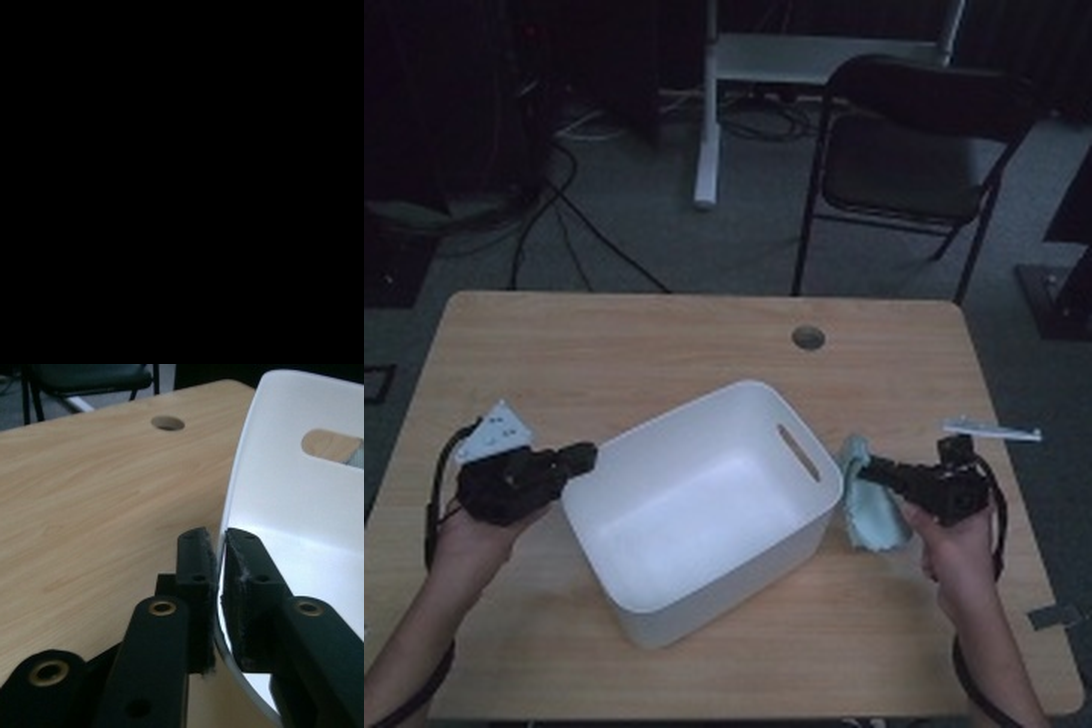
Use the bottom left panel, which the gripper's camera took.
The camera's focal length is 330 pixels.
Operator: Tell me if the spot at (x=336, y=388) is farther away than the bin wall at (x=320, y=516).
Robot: no
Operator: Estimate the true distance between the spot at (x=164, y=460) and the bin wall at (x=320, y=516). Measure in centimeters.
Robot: I get 21.7 cm.
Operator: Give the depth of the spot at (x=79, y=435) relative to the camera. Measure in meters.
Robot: The spot at (x=79, y=435) sits about 0.427 m away.
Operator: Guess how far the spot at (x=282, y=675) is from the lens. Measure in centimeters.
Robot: I'd say 7.2 cm.
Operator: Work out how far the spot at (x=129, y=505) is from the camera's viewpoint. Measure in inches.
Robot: About 13.4 in from the camera.
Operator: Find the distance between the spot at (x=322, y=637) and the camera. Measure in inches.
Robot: It's roughly 2.4 in from the lens.
